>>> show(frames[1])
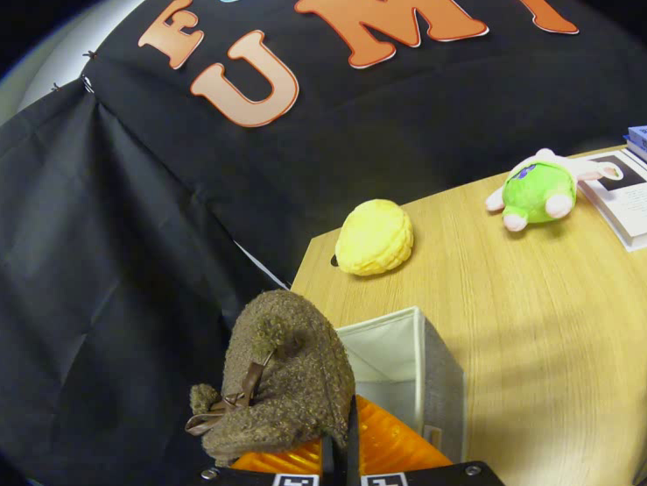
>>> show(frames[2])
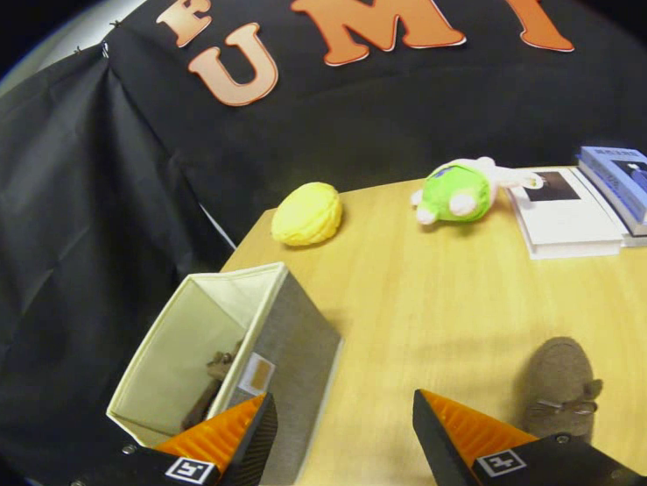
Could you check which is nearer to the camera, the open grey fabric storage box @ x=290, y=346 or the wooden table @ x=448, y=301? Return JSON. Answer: {"estimate": "open grey fabric storage box"}
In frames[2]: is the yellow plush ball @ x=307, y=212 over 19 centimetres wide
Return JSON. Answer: {"estimate": false}
